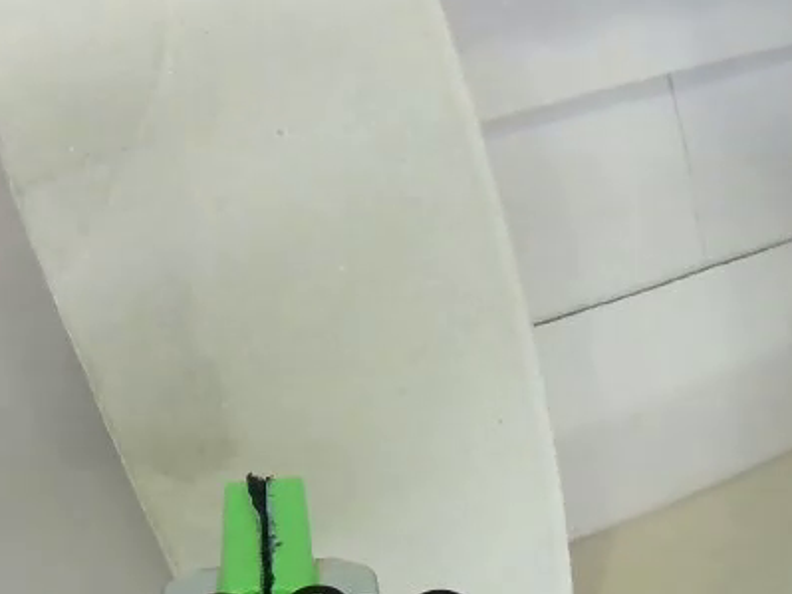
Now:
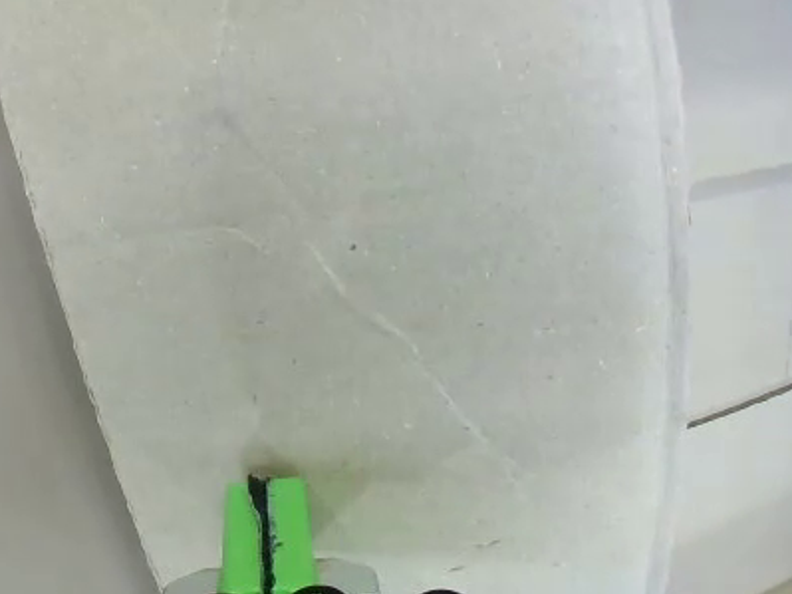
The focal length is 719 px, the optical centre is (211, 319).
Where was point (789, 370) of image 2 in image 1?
[705, 251]
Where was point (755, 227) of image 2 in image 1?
[638, 132]
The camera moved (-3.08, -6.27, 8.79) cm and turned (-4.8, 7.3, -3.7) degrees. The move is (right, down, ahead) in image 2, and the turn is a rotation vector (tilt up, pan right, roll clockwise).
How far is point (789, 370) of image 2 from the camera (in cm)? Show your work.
Same point in image 1: (705, 251)
Lens distortion: too large to triangulate
Depth ≈ 21.8 cm
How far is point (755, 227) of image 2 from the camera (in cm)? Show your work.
Same point in image 1: (638, 132)
Lens distortion: too large to triangulate
Depth ≈ 19.9 cm
